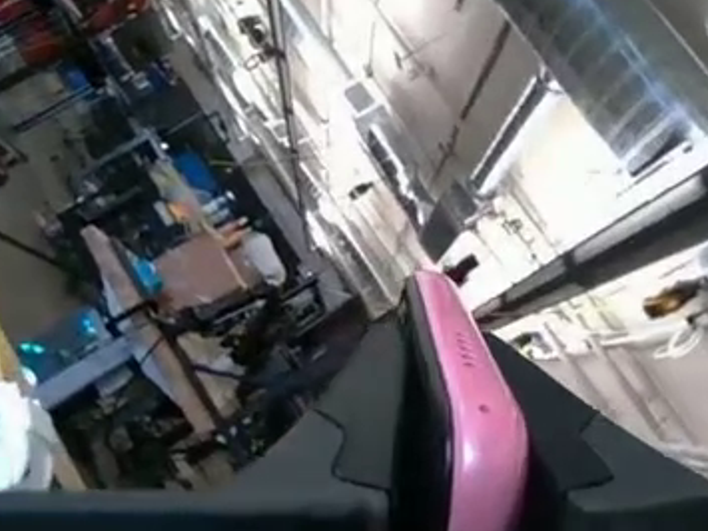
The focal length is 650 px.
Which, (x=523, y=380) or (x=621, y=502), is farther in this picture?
(x=523, y=380)

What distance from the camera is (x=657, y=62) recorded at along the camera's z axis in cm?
195.9

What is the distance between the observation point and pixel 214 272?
265.7cm

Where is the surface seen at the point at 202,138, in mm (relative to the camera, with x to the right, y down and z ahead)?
(-1151, -966, 4904)

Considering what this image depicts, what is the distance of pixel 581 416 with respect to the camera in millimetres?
73

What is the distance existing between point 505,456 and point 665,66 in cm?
220.7

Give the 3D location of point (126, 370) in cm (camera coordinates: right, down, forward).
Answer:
(-78.9, 36.2, 226.2)

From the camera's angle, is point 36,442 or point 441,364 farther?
point 36,442

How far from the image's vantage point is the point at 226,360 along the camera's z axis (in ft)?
8.338

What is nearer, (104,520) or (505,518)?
(104,520)

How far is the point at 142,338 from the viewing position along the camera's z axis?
215.9 centimetres

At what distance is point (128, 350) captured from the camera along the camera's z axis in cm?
219.5

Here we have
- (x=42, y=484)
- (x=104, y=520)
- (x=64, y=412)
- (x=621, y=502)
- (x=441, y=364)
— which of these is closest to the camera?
(x=104, y=520)

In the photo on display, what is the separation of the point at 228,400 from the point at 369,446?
2.290 metres

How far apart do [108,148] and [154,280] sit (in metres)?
2.736

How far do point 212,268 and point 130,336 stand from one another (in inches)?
22.49

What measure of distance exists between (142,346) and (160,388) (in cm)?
22.0

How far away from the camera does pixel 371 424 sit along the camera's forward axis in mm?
71

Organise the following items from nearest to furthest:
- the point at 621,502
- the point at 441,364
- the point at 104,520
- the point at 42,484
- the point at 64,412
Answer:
the point at 104,520 → the point at 621,502 → the point at 441,364 → the point at 42,484 → the point at 64,412

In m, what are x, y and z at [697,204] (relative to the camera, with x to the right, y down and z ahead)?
(0.994, -0.177, 1.841)

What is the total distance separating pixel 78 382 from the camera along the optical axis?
220.6 centimetres

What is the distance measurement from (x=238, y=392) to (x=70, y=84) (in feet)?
10.717

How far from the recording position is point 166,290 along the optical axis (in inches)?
98.45
